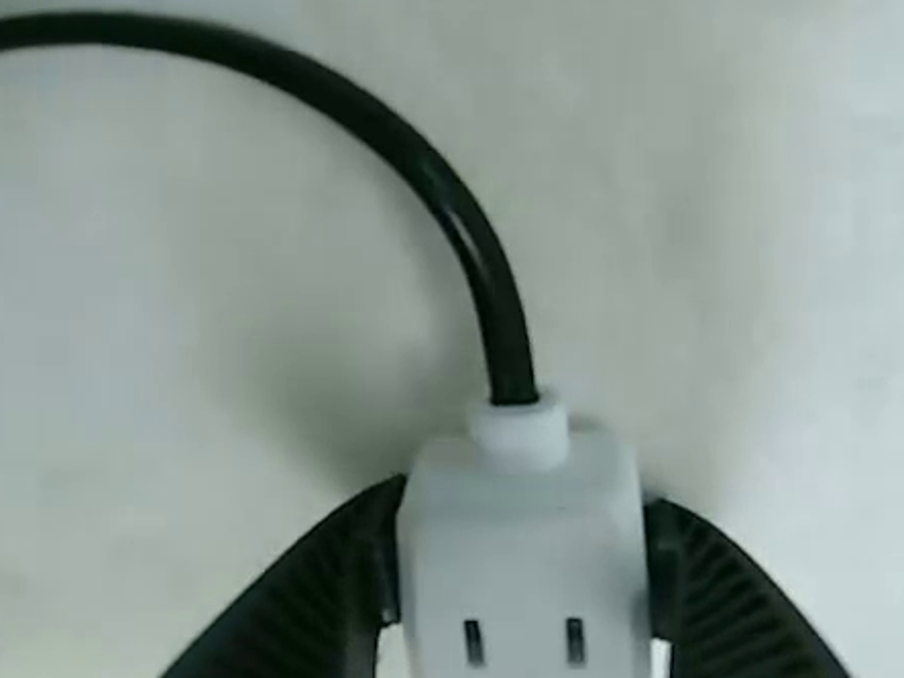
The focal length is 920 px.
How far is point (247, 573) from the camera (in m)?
0.15
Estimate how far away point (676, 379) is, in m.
0.13
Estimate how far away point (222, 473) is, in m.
0.14
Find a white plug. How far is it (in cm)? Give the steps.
Location: (522, 552)
Endpoints: (404, 611), (646, 595)
Size in pixels = sqrt((646 - 404)^2 + (611 - 595)^2) = 243 px
Physical size: about 3.2 cm
Distance = focal length * physical size / size in pixels = 920 * 3.2 / 243 = 12.1 cm
